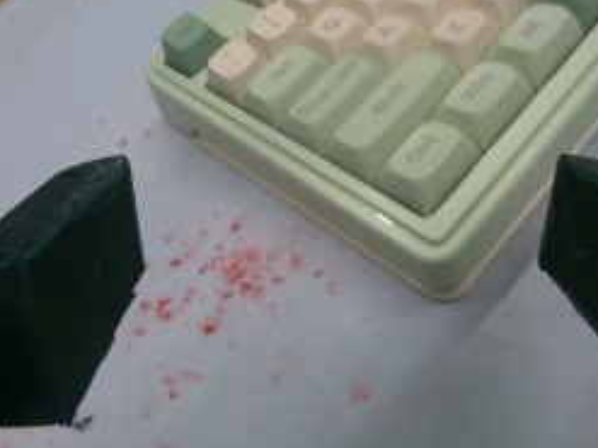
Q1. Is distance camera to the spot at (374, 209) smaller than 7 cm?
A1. no

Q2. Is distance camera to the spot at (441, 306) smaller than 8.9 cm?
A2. no

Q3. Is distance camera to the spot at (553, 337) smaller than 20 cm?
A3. yes

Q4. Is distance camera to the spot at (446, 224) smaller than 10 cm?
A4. no

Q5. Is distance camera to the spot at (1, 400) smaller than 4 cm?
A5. no

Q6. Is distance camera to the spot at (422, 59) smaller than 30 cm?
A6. yes

